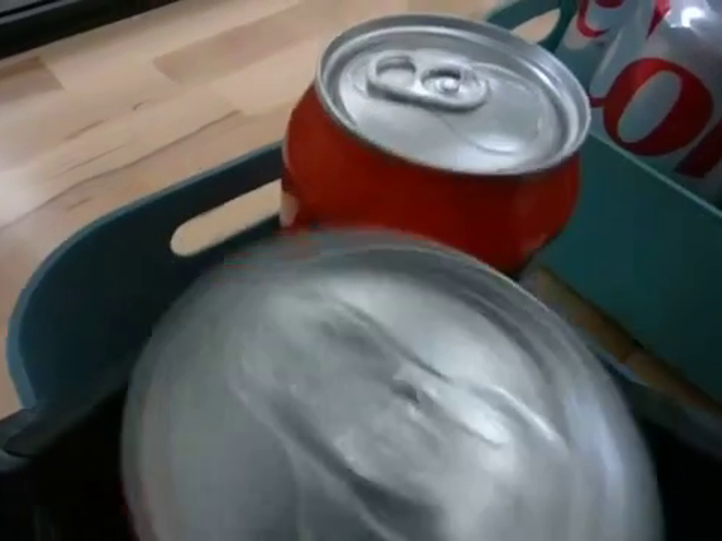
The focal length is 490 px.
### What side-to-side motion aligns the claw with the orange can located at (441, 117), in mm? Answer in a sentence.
I need to move sideways to line up with the orange can located at (441, 117), and the move is 17 millimetres right.

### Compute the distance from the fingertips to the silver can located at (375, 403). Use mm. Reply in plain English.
Straight-line range from the fingertips to the silver can located at (375, 403): 47 millimetres.

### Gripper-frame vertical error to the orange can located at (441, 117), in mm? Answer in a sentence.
The up/down move of the end effector in its own frame that lines it up with the orange can located at (441, 117) is 52 millimetres up.

